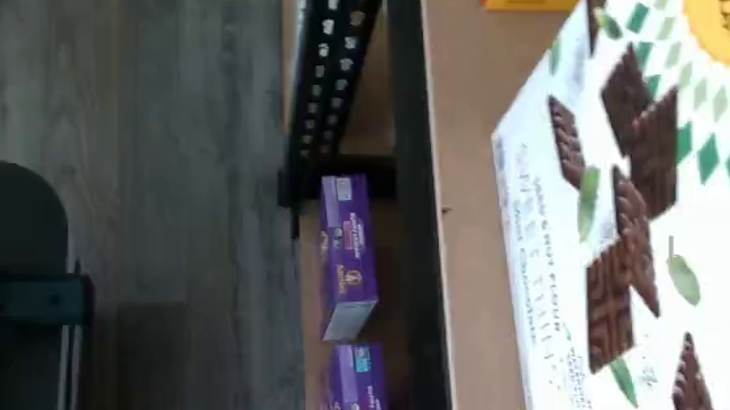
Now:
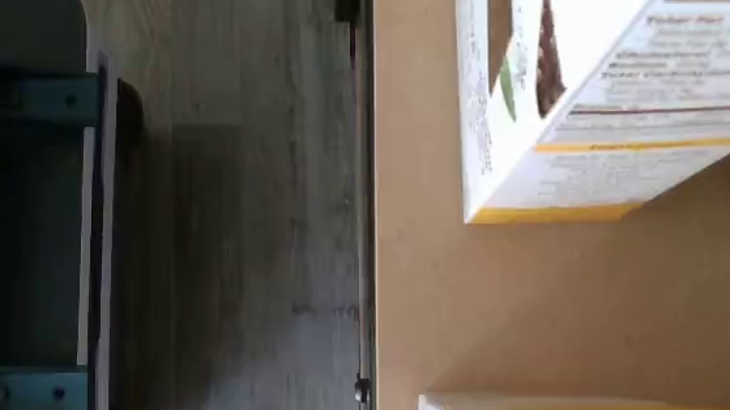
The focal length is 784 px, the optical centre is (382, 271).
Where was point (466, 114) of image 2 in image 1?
[539, 368]
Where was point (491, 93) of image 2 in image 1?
[594, 372]
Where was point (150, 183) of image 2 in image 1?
[93, 362]
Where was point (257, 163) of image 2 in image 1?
[202, 340]
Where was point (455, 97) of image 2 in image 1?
[515, 346]
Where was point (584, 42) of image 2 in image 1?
out of view
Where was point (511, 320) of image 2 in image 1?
out of view
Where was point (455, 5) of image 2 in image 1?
[508, 273]
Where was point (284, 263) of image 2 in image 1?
out of view
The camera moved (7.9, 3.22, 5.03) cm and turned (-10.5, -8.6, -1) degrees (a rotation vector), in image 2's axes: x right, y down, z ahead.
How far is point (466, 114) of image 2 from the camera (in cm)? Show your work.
Same point in image 1: (539, 368)
Lens distortion: small
Without the rotation = (539, 368) rotated by (10.5, 8.6, 1) degrees = (665, 228)
Parallax in x = 665 − 466 = 199 px
Pixels from centre = 665 − 382 = 283 px
Depth = (focal length × move right − pixels from centre × move ahead) ÷ parallax = (784 × 7.9 − 283 × 5.03) ÷ 199 = (6193.6 − 1423.49) ÷ 199 = 4770.11 ÷ 199 = 24.0 cm
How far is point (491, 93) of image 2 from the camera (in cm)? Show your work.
Same point in image 1: (594, 372)
Lens distortion: small
Without the rotation = (594, 372) rotated by (10.5, 8.6, 1) degrees = (724, 234)
Parallax in x = 724 − 491 = 233 px
Pixels from centre = 724 − 382 = 342 px
Depth = (focal length × move right − pixels from centre × move ahead) ÷ parallax = (784 × 7.9 − 342 × 5.03) ÷ 233 = (6193.6 − 1720.26) ÷ 233 = 4473.34 ÷ 233 = 19.2 cm
